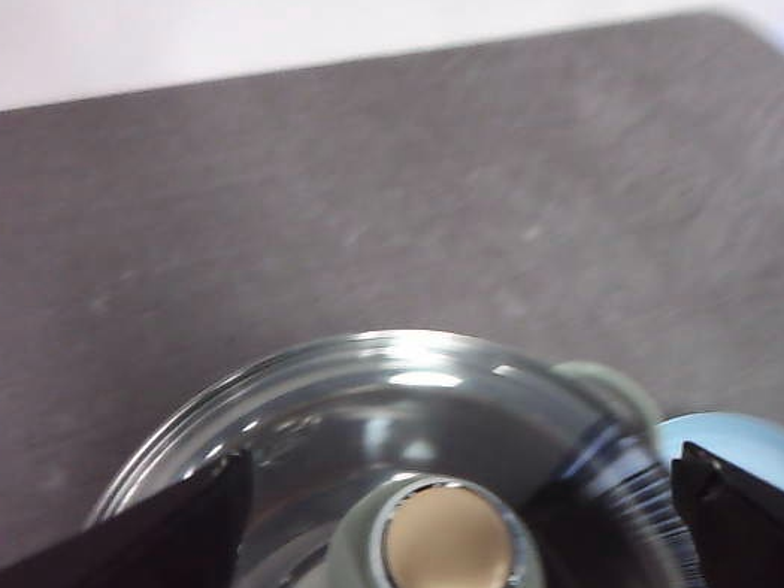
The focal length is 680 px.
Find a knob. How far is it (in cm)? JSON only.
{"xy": [436, 570], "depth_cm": 20.0}
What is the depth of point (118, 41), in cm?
56.5
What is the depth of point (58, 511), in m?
0.381
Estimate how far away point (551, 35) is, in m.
0.810
